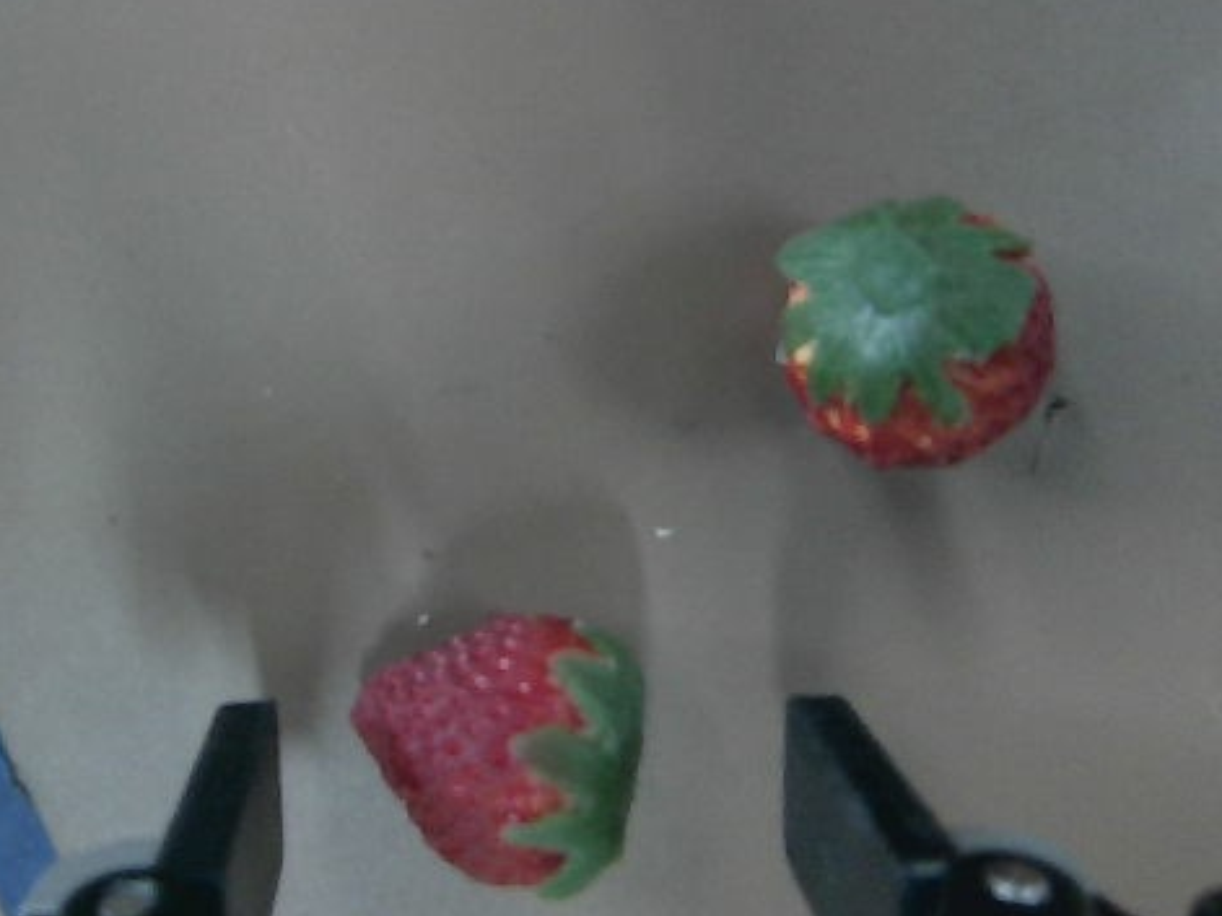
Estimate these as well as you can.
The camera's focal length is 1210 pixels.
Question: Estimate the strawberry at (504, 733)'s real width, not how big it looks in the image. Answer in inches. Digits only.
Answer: 1.3

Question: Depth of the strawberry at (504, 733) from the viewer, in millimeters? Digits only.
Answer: 138

